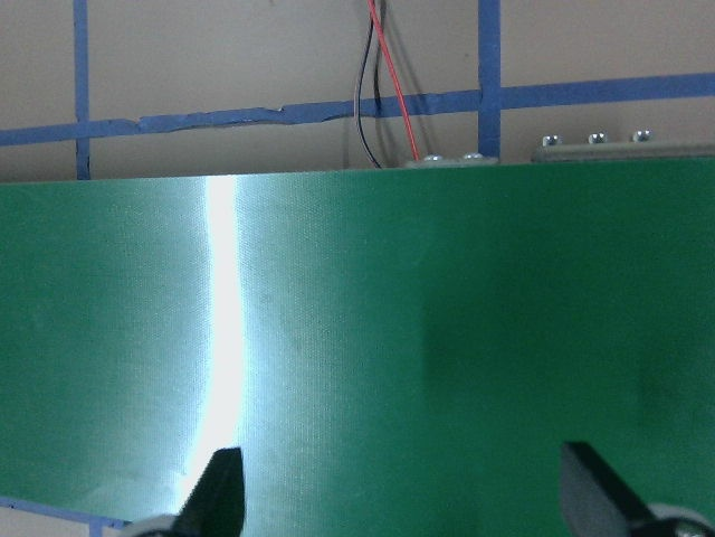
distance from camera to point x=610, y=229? 0.172 m
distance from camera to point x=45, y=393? 0.240 m
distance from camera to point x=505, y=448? 0.184 m
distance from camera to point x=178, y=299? 0.219 m
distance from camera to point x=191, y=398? 0.219 m
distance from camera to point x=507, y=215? 0.180 m
